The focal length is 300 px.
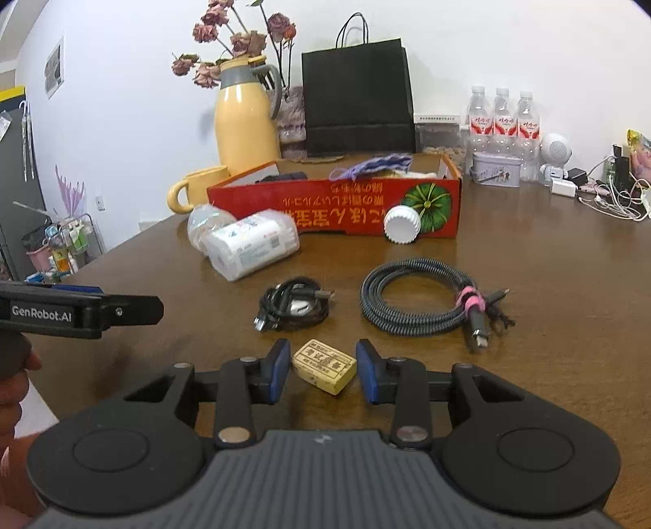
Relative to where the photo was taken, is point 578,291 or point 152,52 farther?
point 152,52

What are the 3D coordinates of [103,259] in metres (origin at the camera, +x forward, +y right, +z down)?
(0.414, -0.374, -0.020)

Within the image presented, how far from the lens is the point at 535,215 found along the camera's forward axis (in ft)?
1.27

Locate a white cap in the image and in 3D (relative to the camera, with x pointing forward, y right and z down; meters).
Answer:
(401, 224), at (0.314, 0.082, -0.051)

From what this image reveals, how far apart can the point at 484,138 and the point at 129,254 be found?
29.98 inches

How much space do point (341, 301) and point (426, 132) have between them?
505 millimetres

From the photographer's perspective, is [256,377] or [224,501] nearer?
[224,501]

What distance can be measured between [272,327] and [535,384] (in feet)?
0.60

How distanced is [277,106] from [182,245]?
0.36m

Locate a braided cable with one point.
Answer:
[423,301]

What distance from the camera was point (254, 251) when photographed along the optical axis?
0.29m

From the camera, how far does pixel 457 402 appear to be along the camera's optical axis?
76 mm

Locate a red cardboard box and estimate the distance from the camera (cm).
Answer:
(337,207), 34.9 cm

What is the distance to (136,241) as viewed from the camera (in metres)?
0.47

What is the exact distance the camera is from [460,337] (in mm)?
188

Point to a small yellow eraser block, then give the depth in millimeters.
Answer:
(324, 366), 152 millimeters

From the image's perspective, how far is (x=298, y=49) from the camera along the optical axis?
0.68 meters

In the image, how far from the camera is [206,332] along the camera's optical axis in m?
0.22

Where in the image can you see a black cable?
(295, 307)

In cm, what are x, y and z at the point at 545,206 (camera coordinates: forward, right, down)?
(42.0, 38.5, -11.4)

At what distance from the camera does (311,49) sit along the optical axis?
664mm
